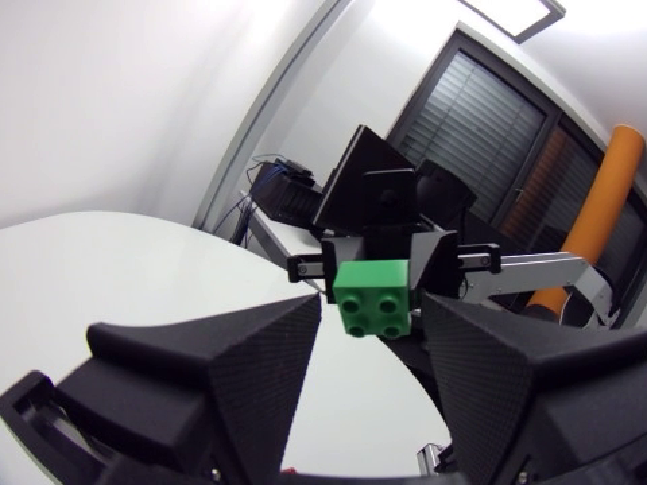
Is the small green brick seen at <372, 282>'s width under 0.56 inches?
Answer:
no
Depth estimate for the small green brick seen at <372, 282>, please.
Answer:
0.127 meters, roughly.
